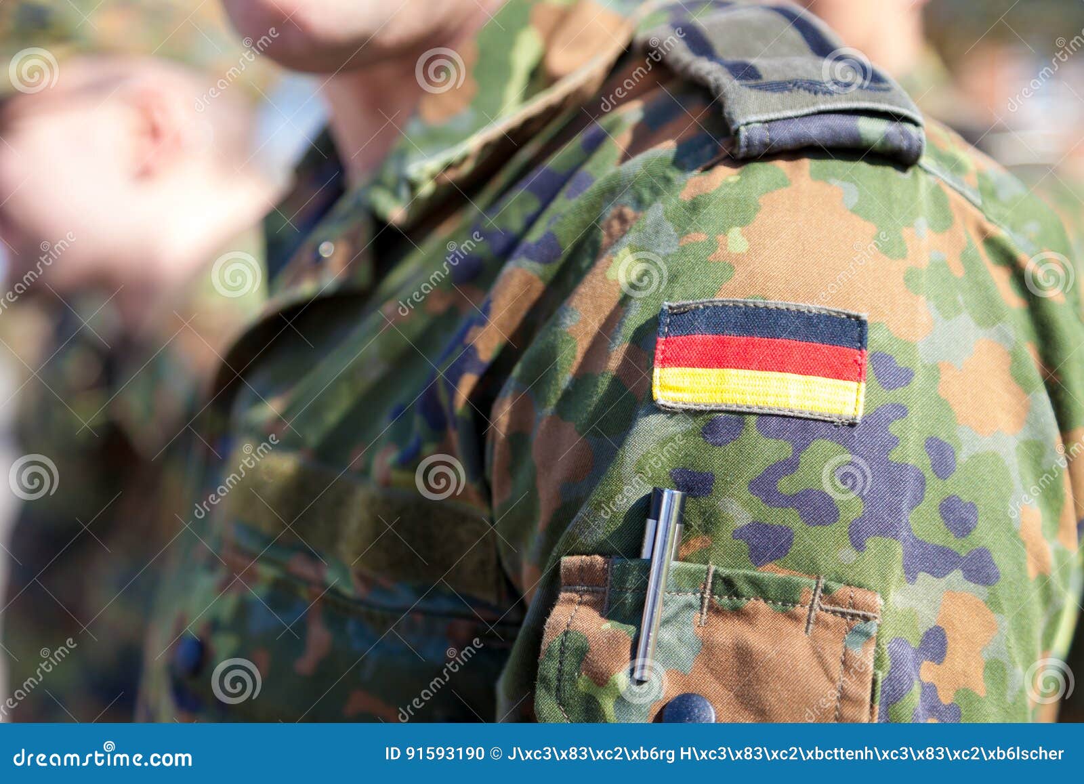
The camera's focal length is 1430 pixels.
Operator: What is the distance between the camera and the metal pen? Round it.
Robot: 21 in
